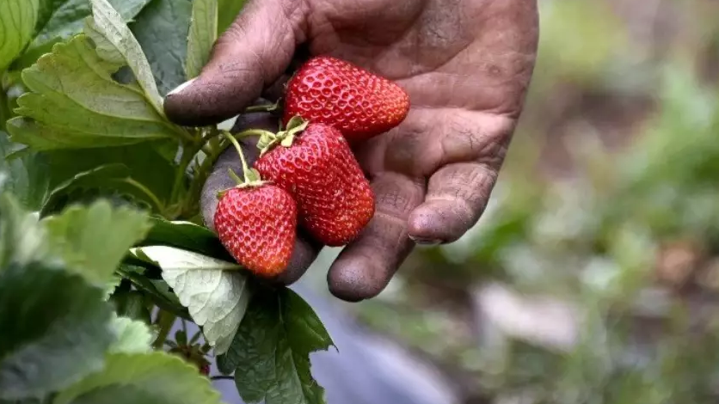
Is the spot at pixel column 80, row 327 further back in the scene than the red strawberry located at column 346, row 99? no
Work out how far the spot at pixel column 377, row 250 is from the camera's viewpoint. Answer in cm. 47.4
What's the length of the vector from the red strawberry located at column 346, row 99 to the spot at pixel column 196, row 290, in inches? 3.6
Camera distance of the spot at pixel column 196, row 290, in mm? 412
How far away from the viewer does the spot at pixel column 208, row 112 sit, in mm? 444
